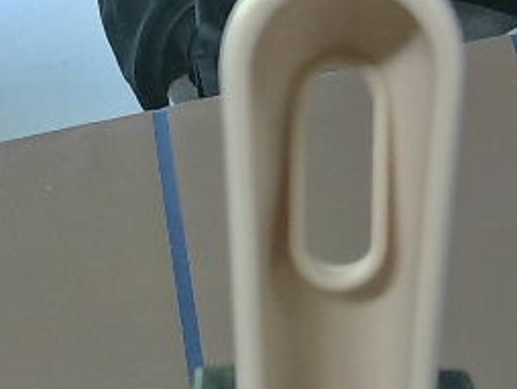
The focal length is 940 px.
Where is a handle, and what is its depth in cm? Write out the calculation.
Pixel: (338, 339)
Edge pixels: (234, 319), (437, 325)
Size in the image = √((437 - 234)² + (325 - 319)²) = 203 px
True size ≈ 3.0 cm
Distance = focal length · true size / size in the image = 940 · 3.0 / 203 = 13.9 cm
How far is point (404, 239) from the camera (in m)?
0.136
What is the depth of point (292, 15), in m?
0.123
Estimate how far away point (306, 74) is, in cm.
13.4
